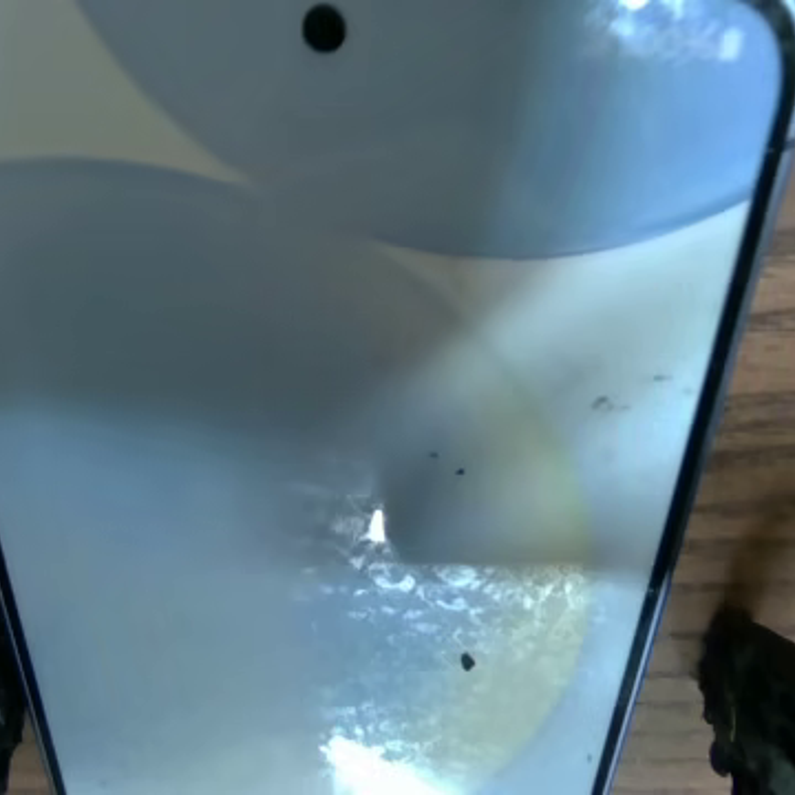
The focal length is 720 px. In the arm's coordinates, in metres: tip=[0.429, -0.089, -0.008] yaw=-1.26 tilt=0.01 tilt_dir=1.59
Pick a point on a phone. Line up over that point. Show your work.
Phone: pixel (334, 244)
Spot straight below the gripper: (365, 652)
Offset right in the picture ≈ -0.003 m
Offset up in the picture ≈ 0.058 m
Picture right, in the arm's axes = (cos(yaw), sin(yaw)) = (cos(-1.26), sin(-1.26)) = (0.306, -0.952)
Picture up, in the arm's axes = (-sin(yaw), cos(yaw)) = (0.952, 0.306)
Move = offset right × picture right + offset up × picture up = -0.003 × (0.306, -0.952) + 0.058 × (0.952, 0.306) = (0.054, 0.021) m
New position = tip + move = (0.429, -0.089) + (0.054, 0.021) = (0.483, -0.068) m
Distance to move = √(0.054² + 0.021²) = 0.058 m
Lined up to begin with (within 0.02 m)? 0.058 ≥ 0.02, so no
